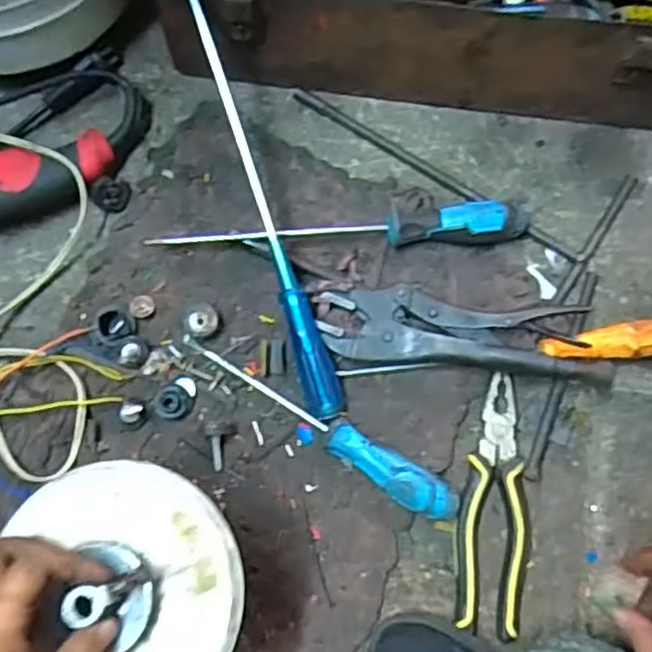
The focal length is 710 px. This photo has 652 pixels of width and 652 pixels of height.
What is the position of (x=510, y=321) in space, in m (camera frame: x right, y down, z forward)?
(0.143, -0.004, 0.561)

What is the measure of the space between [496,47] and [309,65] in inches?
6.16

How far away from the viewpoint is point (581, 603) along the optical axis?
555 millimetres

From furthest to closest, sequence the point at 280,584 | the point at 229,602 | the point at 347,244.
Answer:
the point at 347,244, the point at 280,584, the point at 229,602

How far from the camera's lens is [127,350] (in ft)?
1.832

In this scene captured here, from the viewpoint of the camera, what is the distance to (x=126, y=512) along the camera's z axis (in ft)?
1.348

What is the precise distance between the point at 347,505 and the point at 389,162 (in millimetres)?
300

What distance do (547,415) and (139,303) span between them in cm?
34.4

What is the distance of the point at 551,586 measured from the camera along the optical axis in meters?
0.556

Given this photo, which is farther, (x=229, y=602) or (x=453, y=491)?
(x=453, y=491)

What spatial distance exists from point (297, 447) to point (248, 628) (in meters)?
0.141

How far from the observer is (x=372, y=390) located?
576 millimetres

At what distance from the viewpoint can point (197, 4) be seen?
1.752 feet

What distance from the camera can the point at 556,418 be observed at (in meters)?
0.587

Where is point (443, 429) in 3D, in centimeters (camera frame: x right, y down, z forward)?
(9.4, 8.3, 57.3)

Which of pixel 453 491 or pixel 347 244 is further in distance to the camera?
pixel 347 244

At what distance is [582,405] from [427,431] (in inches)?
5.15

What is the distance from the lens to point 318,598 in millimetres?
538

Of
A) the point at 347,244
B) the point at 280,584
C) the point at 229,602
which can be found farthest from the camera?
the point at 347,244

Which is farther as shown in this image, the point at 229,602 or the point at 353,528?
the point at 353,528

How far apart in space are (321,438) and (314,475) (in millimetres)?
30

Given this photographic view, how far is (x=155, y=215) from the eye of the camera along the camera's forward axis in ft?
1.980

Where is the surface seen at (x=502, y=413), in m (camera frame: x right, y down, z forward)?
(0.139, 0.069, 0.568)
